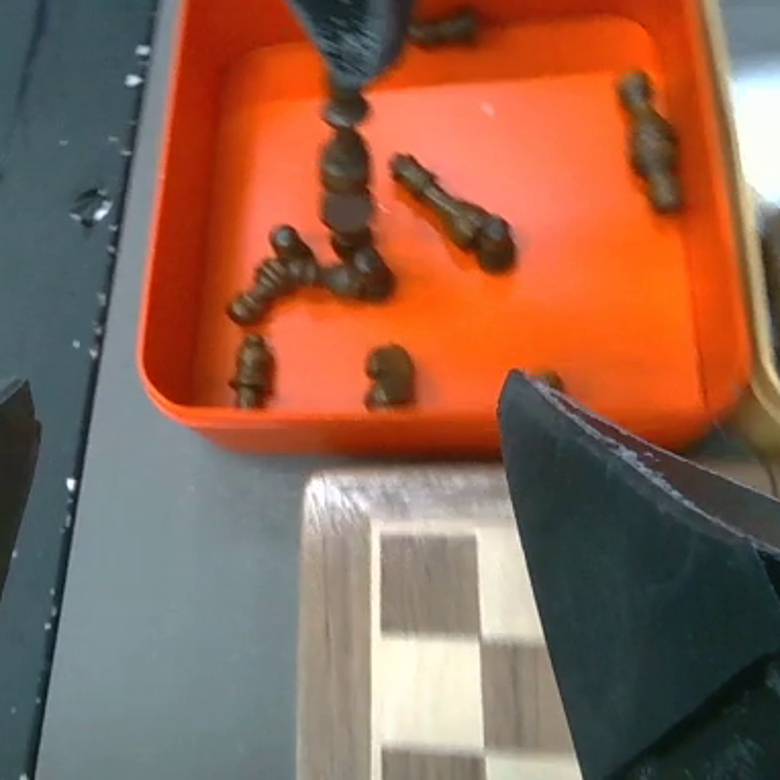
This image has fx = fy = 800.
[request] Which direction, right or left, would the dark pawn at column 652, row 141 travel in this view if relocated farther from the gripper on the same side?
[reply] right
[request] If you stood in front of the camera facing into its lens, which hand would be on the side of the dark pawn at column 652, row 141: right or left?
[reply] left
